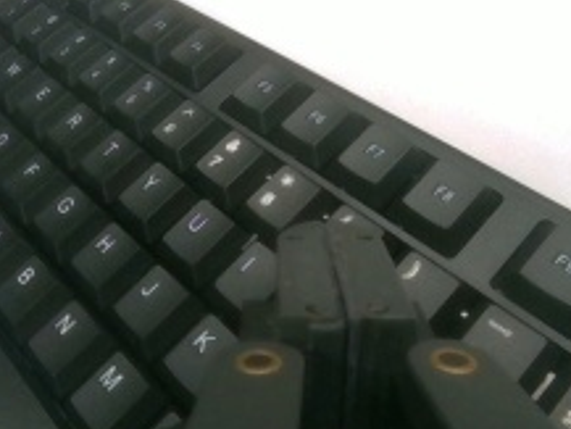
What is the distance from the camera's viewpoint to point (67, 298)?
0.13m

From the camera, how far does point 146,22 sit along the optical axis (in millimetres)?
179

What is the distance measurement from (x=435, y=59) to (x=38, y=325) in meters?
0.14

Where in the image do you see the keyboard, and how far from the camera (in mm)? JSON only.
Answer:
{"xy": [43, 177], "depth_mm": 154}

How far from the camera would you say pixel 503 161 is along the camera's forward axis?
6.06 inches

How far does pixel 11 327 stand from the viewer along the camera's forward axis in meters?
0.13

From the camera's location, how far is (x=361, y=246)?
9.0 cm

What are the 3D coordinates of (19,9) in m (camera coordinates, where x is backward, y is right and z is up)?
(-0.202, -0.094, 0.073)

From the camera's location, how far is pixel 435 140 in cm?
13.6

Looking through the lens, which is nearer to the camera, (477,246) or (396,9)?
(477,246)

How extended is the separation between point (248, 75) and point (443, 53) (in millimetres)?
63

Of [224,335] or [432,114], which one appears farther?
[432,114]

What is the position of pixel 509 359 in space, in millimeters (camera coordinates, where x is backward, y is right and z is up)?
(-104, 41, -26)

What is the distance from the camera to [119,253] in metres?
0.14

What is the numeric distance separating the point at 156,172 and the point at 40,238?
0.113 feet

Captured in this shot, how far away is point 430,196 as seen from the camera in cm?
12.6

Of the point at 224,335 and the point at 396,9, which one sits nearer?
the point at 224,335

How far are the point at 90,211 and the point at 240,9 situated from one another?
10.5cm
